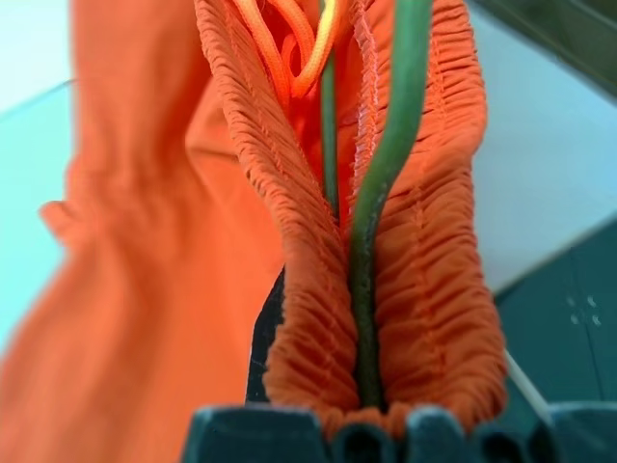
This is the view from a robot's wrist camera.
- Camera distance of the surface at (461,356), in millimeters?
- 87 millimeters
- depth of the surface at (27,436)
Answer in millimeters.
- 202 millimeters
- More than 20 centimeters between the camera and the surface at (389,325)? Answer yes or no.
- No
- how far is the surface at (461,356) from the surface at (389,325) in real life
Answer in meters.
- 0.018 meters
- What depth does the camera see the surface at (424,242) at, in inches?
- 3.8 inches
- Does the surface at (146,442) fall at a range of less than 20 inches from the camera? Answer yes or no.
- Yes
